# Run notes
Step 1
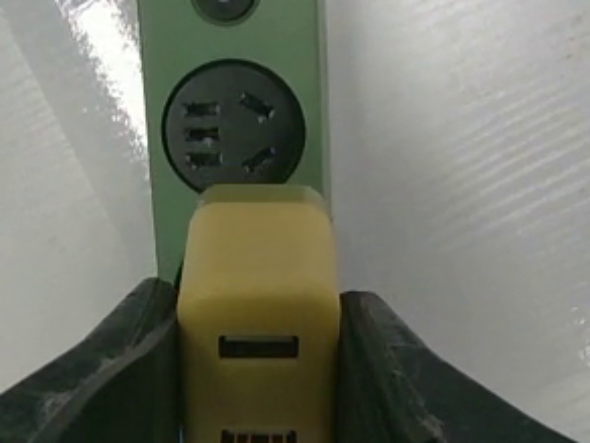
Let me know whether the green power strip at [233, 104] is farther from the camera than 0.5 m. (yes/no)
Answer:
No
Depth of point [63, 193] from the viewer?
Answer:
Estimated at 0.239 m.
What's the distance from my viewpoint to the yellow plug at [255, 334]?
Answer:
Around 0.124 m.
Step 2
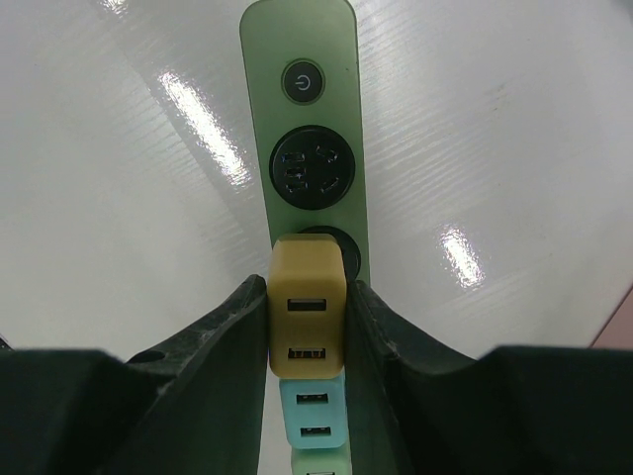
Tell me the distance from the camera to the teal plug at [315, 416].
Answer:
Its depth is about 0.156 m.
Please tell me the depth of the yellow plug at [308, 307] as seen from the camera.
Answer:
0.124 m, roughly.
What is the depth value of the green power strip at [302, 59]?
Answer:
About 0.151 m.
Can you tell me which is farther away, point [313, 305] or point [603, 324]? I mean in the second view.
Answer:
My answer is point [603, 324].
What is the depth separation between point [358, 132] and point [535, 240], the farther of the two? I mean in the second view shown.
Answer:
That's about 0.050 m.
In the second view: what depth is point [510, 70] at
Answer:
About 0.179 m from the camera.
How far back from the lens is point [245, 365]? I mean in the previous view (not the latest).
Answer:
Roughly 0.125 m.
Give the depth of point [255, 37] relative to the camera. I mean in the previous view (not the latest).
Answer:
That's 0.195 m.
